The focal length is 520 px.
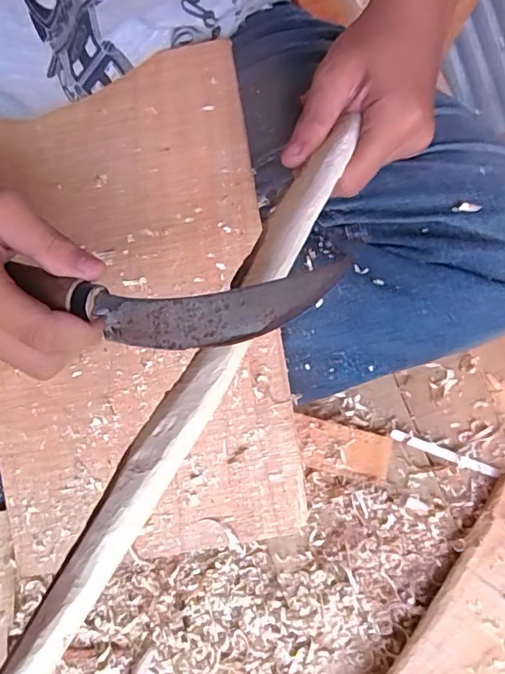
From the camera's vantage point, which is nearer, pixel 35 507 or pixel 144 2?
pixel 144 2

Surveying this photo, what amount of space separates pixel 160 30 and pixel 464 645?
1.740 feet

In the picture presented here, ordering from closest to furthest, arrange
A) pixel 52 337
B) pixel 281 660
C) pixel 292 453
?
pixel 52 337 → pixel 292 453 → pixel 281 660

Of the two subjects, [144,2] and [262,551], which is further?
[262,551]

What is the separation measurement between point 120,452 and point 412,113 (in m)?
0.26

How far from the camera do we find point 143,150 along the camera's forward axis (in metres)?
0.34

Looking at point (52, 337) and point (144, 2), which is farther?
point (144, 2)

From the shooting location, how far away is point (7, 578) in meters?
0.44

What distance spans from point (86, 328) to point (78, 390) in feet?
0.39

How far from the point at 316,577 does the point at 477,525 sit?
0.16 m

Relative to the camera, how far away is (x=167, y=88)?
34.6 cm

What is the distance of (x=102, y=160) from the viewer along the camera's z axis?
34.4 cm

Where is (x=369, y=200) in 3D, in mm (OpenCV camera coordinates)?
(70, -81, 320)

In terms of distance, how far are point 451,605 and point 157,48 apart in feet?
1.64

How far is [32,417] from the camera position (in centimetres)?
33.4

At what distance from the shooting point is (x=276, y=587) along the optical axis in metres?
0.47

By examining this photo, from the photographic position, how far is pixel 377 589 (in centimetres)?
47.9

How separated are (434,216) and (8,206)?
22.8 centimetres

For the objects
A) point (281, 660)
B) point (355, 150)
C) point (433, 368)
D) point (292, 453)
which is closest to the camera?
point (355, 150)

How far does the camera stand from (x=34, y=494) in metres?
0.33

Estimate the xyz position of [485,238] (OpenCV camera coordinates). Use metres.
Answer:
(0.130, -0.055, 0.303)

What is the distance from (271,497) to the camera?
327 mm

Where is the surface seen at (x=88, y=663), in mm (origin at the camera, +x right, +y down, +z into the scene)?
(-146, 290, 437)
